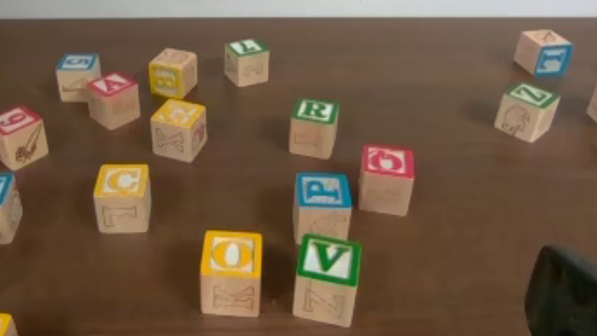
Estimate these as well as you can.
[request] To push the wooden block at (329, 258) away from the yellow-faced cube at (179, 132), which side of the wooden block at (329, 258) does my hand go on, right or left, from the camera's view?
[reply] Left.
[request] If the arm picks up objects in order from the right of the image to the left, which does it grab first, the wooden block at (329, 258) or the yellow-faced cube at (179, 132)?
[reply] The wooden block.
[request] Reading the photo as a north-up map, which of the wooden block at (329, 258) or the yellow-faced cube at (179, 132) would you reach first when walking in from its northern edge?
[reply] The yellow-faced cube.
